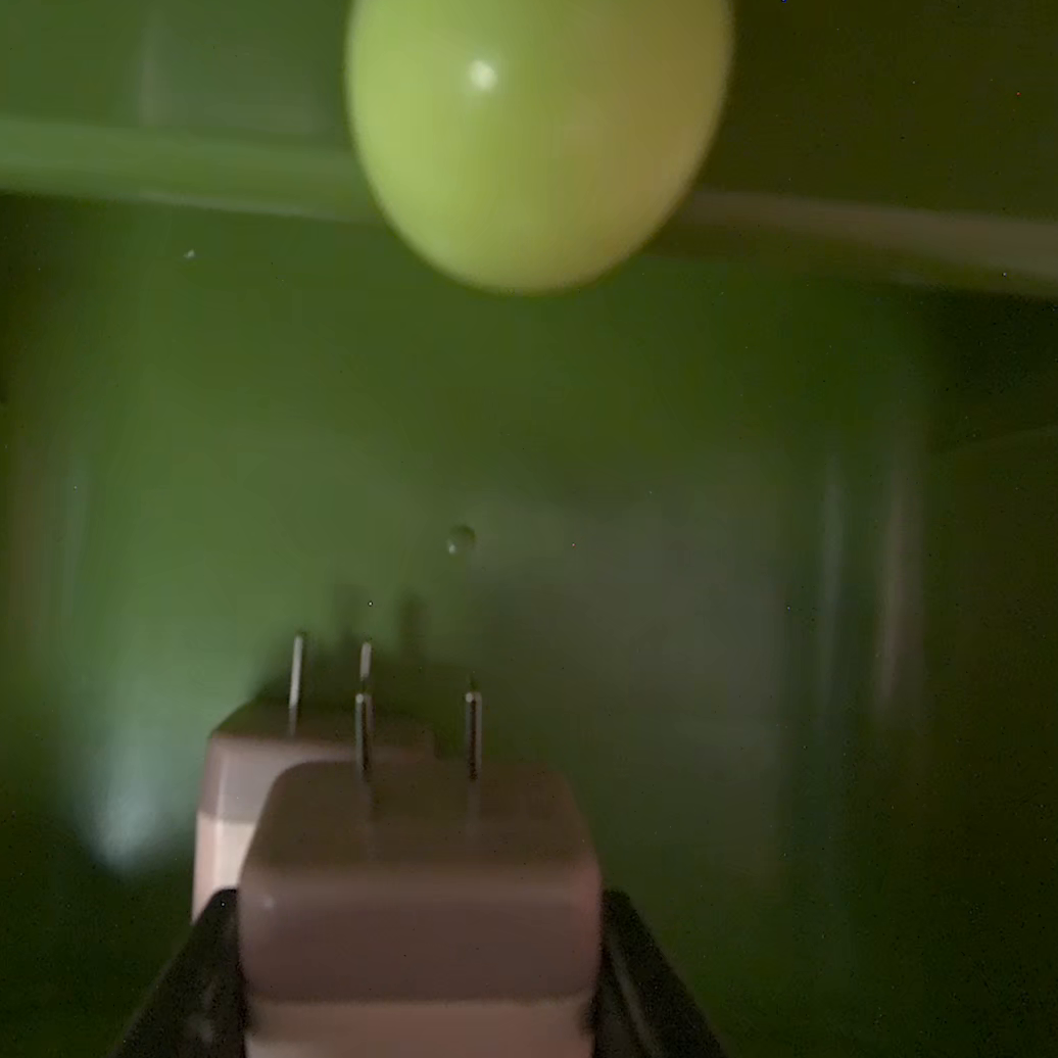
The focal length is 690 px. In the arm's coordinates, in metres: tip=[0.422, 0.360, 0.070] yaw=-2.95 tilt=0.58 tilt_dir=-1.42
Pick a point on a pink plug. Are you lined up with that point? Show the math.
Pink plug: pixel (418, 853)
Going straight down, the gripper lands at: (440, 933)
Gap right in the image ≈ -0.003 m
Gap up in the image ≈ 0.016 m
Image right, in the arm's axes = (cos(yaw), sin(yaw)) = (cos(-2.95), sin(-2.95)) = (-0.982, -0.190)
Image up, in the arm's axes = (-sin(yaw), cos(yaw)) = (0.190, -0.982)
Move = gap right × image right + gap up × image up = -0.003 × (-0.982, -0.190) + 0.016 × (0.190, -0.982) = (0.006, -0.015) m
Goal = tip + move = (0.422, 0.360) + (0.006, -0.015) = (0.428, 0.345) m
Distance to move = √(0.006² + (-0.015)²) = 0.016 m
Lined up (within 0.02 m)? 0.016 < 0.02, so yes
